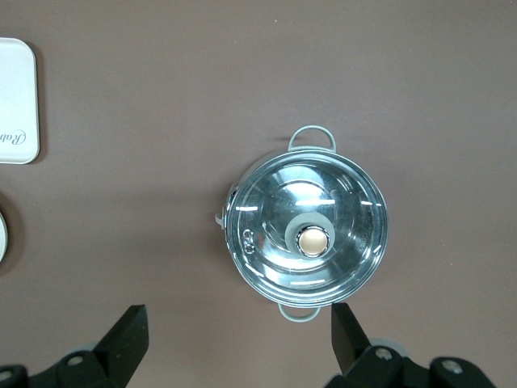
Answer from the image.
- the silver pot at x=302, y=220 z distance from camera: 432 millimeters
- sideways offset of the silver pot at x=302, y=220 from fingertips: right: 71 millimeters
